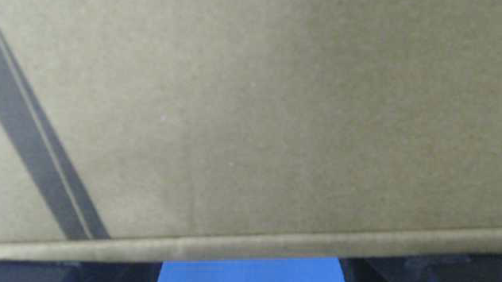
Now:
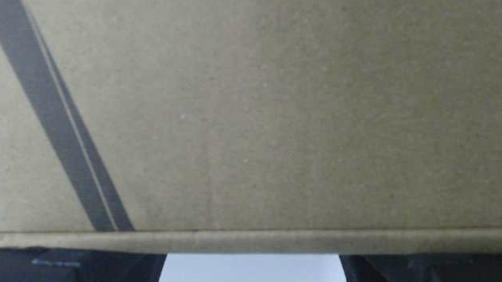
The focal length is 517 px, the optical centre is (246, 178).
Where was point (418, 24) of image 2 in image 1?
moved
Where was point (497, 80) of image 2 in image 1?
moved
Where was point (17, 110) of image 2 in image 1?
out of view
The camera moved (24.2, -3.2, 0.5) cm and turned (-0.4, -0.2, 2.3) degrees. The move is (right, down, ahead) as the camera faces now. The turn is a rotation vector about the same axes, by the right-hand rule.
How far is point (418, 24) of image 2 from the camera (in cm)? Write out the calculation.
In image 1: it moved, so can't triangulate
Depth by eye ~ 7.7 cm
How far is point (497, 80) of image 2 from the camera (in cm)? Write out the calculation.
In image 1: it moved, so can't triangulate
Depth by eye ~ 8.1 cm
